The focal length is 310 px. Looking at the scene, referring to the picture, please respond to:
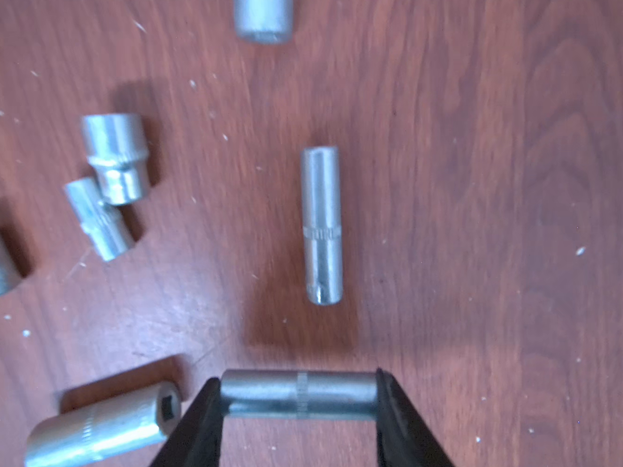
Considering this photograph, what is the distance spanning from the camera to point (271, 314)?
0.109 metres

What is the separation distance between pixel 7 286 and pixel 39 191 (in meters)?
0.029

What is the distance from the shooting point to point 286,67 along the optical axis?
90 mm

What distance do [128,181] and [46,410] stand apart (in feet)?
0.304

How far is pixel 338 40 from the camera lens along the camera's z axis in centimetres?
8.9

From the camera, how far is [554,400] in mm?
122

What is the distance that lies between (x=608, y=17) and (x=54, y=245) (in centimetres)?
18.1

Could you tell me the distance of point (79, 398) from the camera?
11.6cm

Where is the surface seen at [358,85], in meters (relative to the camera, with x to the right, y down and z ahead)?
(0.014, -0.041, 0.092)

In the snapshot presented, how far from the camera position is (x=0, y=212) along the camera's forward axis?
0.099 metres

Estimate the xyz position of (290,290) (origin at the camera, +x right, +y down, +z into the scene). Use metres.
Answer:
(-0.007, 0.018, 0.107)

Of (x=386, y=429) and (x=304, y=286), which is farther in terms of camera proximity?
(x=304, y=286)

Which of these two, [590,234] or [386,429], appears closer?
[386,429]

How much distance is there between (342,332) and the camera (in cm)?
11.2

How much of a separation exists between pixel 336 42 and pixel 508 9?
5.0cm

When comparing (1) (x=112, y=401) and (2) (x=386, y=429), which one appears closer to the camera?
(2) (x=386, y=429)

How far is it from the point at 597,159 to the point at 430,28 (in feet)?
0.217

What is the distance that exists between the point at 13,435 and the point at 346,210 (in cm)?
14.7

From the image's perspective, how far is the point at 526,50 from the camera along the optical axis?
91 mm

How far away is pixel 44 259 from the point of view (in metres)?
0.103

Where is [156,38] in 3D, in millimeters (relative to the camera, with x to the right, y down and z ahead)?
(-44, -52, 87)
